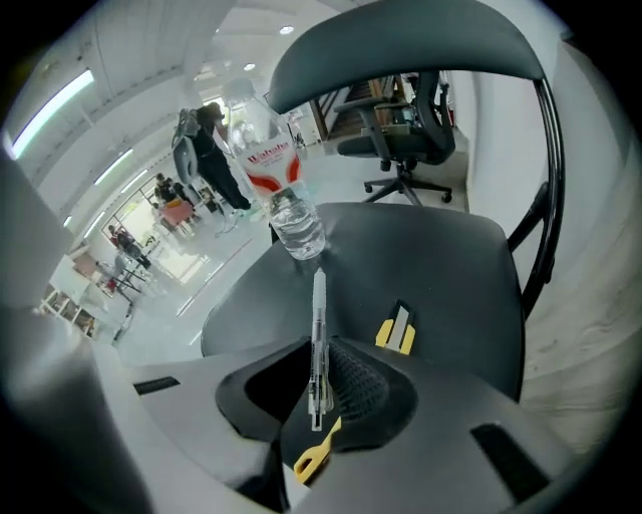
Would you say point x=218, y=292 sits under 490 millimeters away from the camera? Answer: no
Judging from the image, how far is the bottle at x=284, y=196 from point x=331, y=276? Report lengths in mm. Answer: It comes to 106 millimeters.
